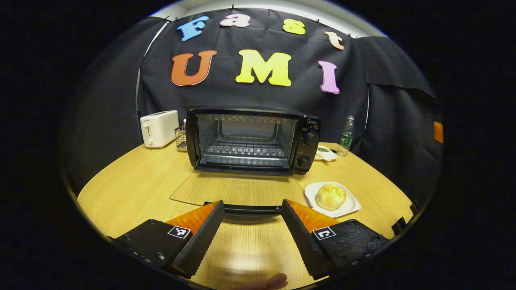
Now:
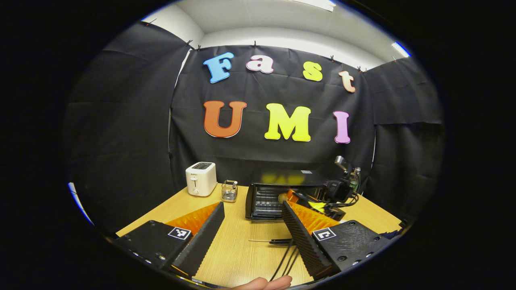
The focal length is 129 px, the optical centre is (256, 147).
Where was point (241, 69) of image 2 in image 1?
[215, 26]
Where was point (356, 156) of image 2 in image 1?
[347, 111]
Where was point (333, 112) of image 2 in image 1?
[319, 62]
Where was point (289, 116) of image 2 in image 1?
[265, 60]
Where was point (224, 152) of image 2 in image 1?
[190, 101]
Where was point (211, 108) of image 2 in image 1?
[179, 60]
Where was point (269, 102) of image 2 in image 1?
[242, 49]
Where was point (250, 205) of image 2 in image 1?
[193, 146]
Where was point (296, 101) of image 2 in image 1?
[273, 48]
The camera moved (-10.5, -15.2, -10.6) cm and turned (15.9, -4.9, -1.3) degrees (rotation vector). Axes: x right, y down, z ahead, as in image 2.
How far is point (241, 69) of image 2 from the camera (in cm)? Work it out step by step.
Match in image 1: (215, 26)
Lens distortion: too large to triangulate
Depth by eye ≈ 79.1 cm
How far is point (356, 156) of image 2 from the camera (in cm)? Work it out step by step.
Match in image 1: (347, 111)
Lens distortion: too large to triangulate
Depth by eye ≈ 81.3 cm
